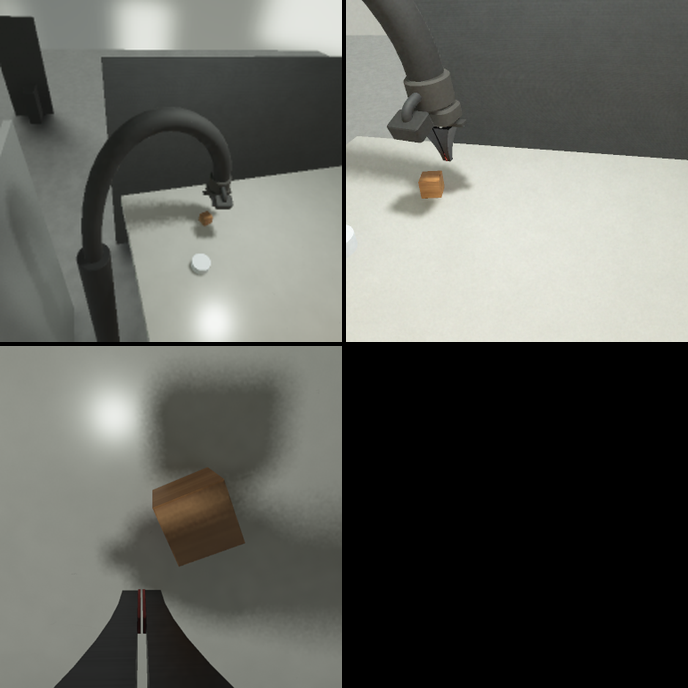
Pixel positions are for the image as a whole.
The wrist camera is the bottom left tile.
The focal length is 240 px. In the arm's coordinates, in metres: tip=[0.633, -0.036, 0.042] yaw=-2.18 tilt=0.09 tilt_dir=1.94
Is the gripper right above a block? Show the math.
Block: pixel (197, 516)
Spot straight below the gripper: (145, 533)
Gap right in the image ≈ 0.023 m
Gap up in the image ≈ 0.023 m
Image right, in the arm's axes = (cos(yaw), sin(yaw)) = (cos(-2.18), sin(-2.18)) = (-0.572, -0.820)
Image up, in the arm's axes = (-sin(yaw), cos(yaw)) = (0.820, -0.572)
Move = gap right × image right + gap up × image up = 0.023 × (-0.572, -0.820) + 0.023 × (0.820, -0.572) = (0.006, -0.032) m
Target = tip + move = (0.633, -0.036) + (0.006, -0.032) = (0.639, -0.068) m
Distance to move = √(0.006² + (-0.032)²) = 0.033 m
Lined up (within 0.02 m)? 0.033 ≥ 0.02, so no
